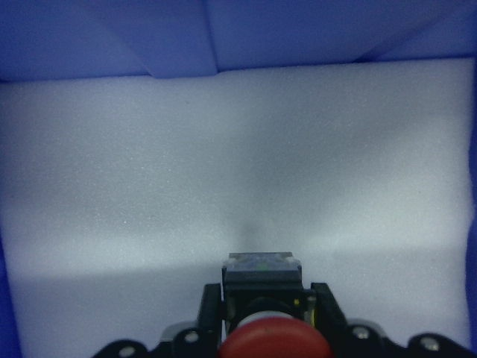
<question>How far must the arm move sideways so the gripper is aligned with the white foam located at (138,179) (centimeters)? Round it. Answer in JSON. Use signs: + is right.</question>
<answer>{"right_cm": -7}</answer>
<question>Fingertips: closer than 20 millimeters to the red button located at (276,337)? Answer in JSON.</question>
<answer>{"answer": false}</answer>
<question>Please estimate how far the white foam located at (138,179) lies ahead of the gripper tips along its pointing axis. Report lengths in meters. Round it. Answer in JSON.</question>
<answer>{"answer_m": 0.03}</answer>
